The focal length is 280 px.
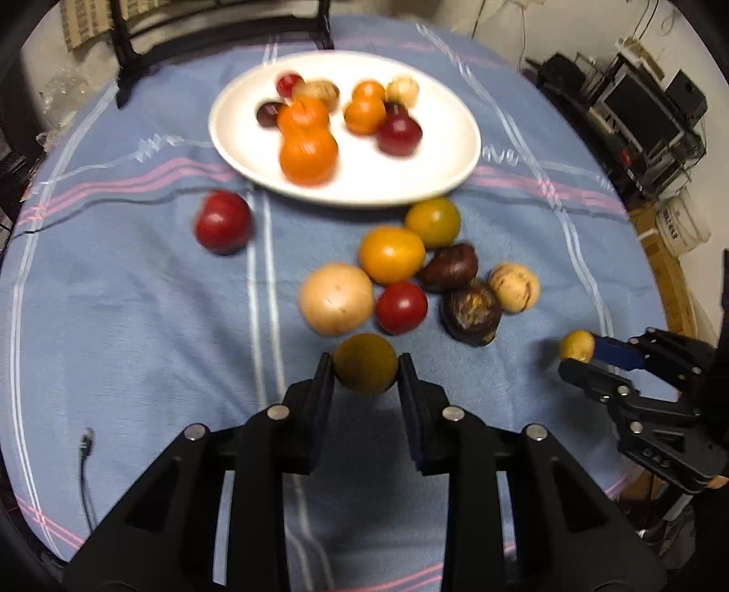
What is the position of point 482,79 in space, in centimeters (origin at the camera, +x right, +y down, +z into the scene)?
(19.5, -34.6, 33.5)

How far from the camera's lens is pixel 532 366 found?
181 mm

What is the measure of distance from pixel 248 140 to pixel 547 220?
30.2 centimetres

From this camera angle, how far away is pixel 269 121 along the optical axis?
0.211 meters

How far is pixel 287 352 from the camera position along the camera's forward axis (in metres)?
0.161

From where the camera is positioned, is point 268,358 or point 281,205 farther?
point 281,205

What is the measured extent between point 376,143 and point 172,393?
25.6 cm

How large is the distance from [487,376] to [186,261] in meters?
0.226

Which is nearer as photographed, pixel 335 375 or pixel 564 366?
pixel 335 375

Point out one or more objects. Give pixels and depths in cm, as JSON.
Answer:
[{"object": "white plate", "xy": [438, 169], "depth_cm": 22.3}, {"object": "olive-brown fruit", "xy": [364, 363], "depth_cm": 10.5}]

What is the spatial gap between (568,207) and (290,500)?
383 mm

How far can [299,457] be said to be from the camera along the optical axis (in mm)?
62

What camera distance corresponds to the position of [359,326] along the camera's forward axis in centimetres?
17.5

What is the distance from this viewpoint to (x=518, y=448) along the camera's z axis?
6.2cm

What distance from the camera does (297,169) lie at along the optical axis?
0.178m

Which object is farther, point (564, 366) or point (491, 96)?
point (491, 96)

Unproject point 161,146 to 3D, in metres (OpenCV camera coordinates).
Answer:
(-0.200, -0.141, 0.196)

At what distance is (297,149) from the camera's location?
0.172 meters
